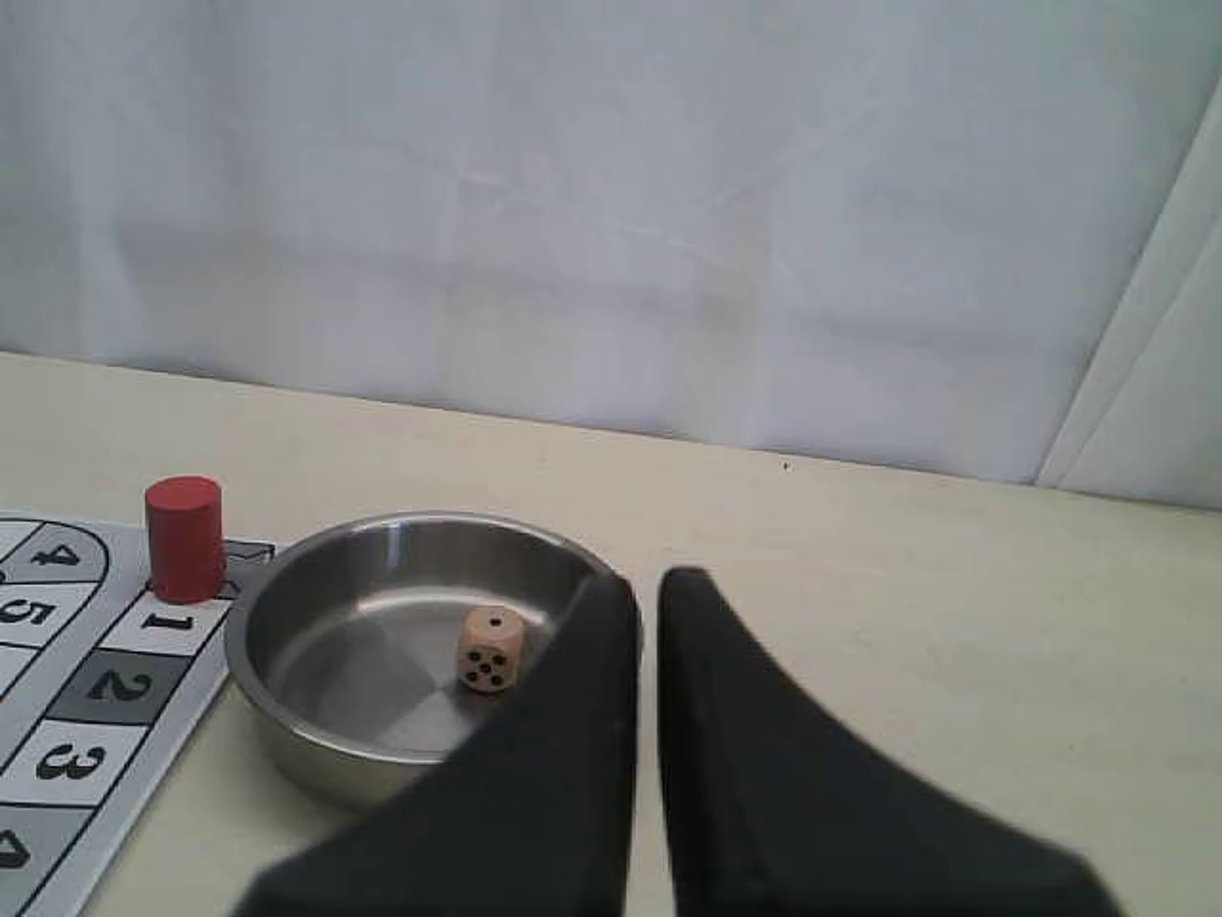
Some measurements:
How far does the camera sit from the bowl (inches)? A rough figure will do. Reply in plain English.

Around 13 inches.

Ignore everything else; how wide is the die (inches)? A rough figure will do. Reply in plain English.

Close to 1 inch.

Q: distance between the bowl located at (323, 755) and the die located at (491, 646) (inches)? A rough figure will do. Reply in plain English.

That's roughly 4 inches.

